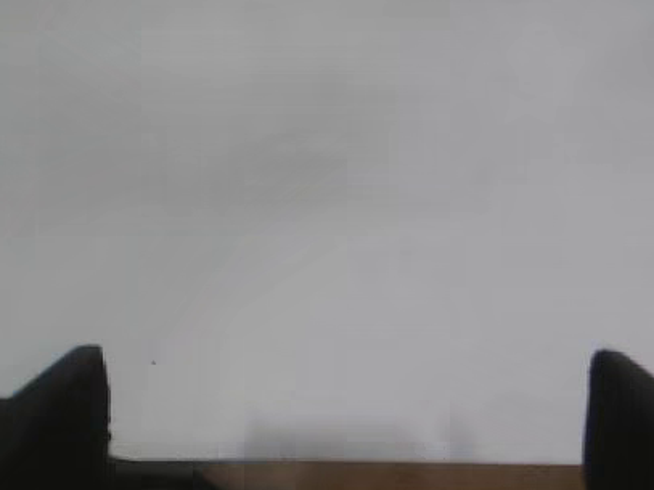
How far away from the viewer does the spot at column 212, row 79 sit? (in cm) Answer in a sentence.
In camera coordinates, the spot at column 212, row 79 has a depth of 35.6 centimeters.
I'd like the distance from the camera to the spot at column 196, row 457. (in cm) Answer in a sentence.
Along the camera's viewing axis, the spot at column 196, row 457 is 31.3 centimeters out.
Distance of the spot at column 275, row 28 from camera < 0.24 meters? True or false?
false
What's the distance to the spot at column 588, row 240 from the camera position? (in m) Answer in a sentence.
Seen from the camera, the spot at column 588, row 240 lies at a depth of 0.336 meters.
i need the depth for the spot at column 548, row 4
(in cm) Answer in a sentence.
From where the picture was taken, the spot at column 548, row 4 is about 36.7 centimeters away.
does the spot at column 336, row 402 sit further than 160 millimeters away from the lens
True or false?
true
